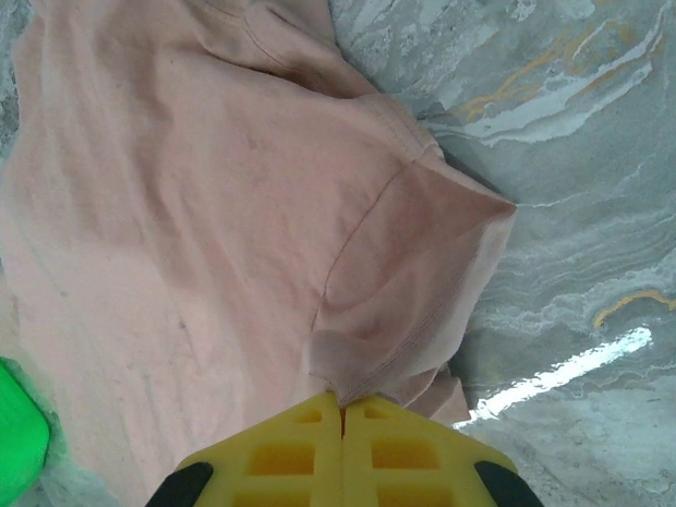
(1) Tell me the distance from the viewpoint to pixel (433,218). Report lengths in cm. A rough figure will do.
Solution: Close to 18cm.
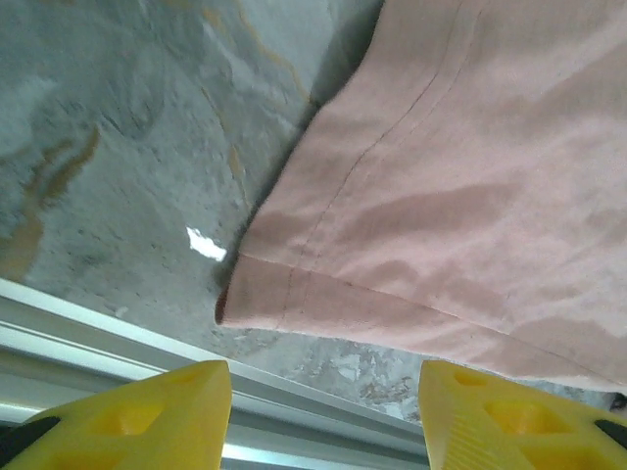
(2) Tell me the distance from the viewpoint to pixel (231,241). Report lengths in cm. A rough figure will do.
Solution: Close to 11cm.
